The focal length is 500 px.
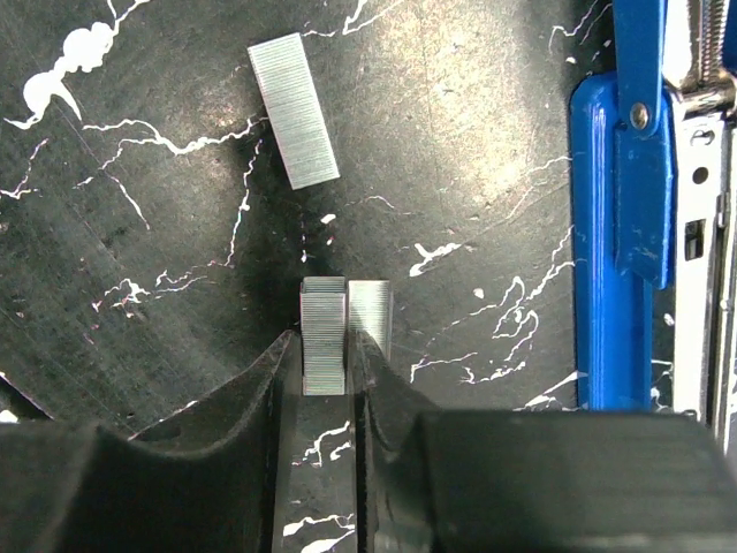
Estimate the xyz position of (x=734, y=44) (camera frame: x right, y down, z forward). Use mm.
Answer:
(77, -49, 107)

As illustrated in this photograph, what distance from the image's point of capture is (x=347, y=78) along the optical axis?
12.2 cm

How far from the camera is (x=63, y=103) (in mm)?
119

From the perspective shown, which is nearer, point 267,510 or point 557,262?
point 267,510

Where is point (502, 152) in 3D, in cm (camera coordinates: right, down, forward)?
(3.5, -3.3, 13.3)

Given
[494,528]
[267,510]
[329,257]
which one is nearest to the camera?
[494,528]

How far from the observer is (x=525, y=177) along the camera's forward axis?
137 mm

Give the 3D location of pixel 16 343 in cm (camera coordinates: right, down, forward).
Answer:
(-10.6, 2.0, 14.5)

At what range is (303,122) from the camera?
0.118 meters

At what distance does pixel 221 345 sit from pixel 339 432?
51mm

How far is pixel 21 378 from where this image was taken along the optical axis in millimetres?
150

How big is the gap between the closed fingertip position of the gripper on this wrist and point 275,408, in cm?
4.8

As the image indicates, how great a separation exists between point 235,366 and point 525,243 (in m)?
0.095

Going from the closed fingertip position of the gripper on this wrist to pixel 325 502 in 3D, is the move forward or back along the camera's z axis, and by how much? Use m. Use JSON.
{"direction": "forward", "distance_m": 0.034}

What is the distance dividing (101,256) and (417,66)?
9.9cm

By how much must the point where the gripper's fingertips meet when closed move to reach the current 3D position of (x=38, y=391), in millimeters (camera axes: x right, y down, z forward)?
(-91, 17, 4)

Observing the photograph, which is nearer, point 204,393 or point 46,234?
point 46,234

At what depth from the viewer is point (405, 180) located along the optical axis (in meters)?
0.134

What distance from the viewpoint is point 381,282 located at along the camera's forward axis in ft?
0.480

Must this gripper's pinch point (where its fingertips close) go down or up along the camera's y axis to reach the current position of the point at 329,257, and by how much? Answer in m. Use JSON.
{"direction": "up", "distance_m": 0.024}

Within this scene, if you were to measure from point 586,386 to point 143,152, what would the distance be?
149 millimetres

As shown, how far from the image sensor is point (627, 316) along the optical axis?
143mm

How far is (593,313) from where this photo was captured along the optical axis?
148mm

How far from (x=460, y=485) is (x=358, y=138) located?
10.9cm

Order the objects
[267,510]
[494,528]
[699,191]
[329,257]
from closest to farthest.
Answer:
[494,528], [267,510], [699,191], [329,257]

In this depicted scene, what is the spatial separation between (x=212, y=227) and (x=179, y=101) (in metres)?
0.033
